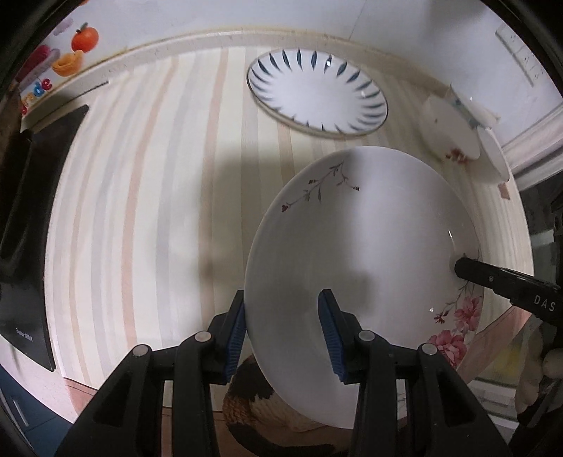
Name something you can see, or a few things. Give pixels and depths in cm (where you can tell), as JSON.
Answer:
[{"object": "black stove", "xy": [31, 210]}, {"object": "blue-patterned plate", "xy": [316, 94], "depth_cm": 26.6}]

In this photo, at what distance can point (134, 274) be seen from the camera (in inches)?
7.13

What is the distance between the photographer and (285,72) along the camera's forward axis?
26.4 cm

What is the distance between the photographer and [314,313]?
13.8 centimetres

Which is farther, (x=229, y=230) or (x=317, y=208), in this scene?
(x=229, y=230)

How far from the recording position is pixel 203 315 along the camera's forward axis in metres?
0.18

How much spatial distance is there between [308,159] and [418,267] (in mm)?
168

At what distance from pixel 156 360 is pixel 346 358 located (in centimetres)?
7.1

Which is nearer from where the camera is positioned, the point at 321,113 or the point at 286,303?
the point at 286,303

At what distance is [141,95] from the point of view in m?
0.23

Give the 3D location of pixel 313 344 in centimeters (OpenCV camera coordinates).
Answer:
(2.1, 7.4, 13.1)

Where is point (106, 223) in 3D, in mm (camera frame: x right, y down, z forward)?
(-206, -14, 187)

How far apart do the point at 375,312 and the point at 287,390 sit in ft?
0.31

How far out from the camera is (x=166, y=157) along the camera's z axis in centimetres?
21.6

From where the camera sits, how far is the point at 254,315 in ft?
0.35

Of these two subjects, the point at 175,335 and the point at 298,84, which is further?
the point at 298,84

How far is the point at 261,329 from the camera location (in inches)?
4.30

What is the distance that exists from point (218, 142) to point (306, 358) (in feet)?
0.77
